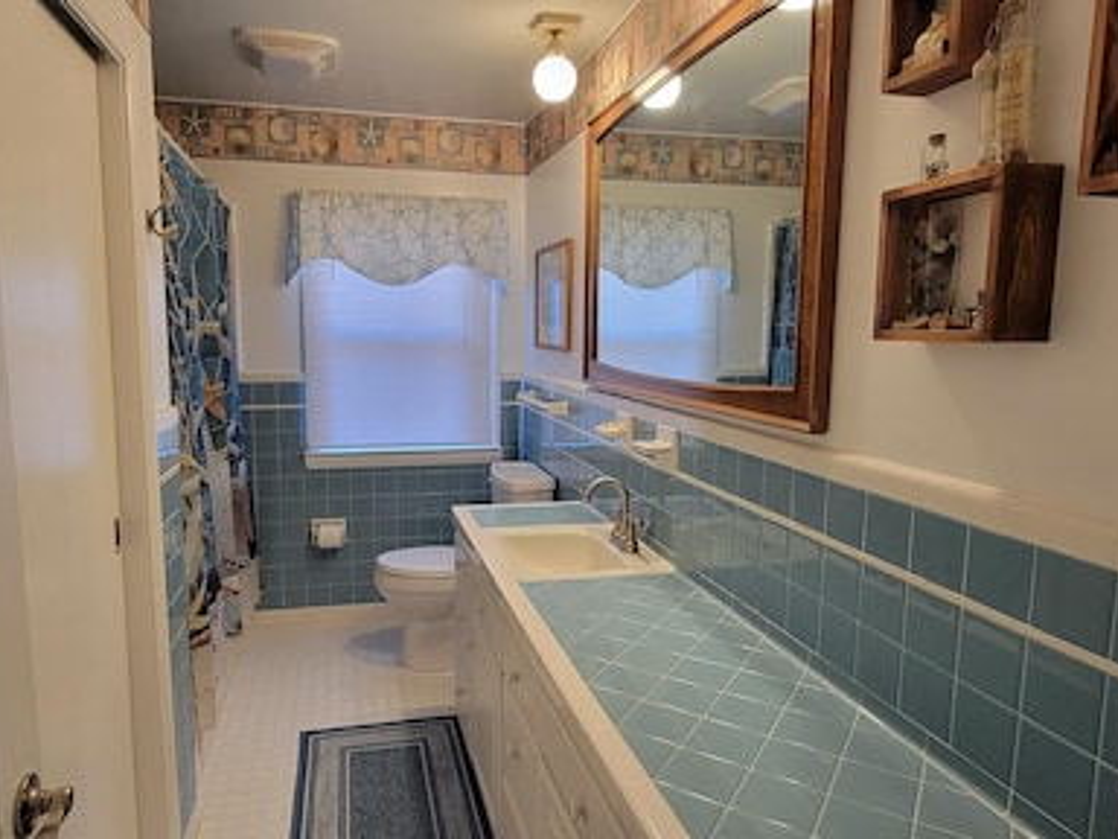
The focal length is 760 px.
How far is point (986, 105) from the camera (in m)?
1.01
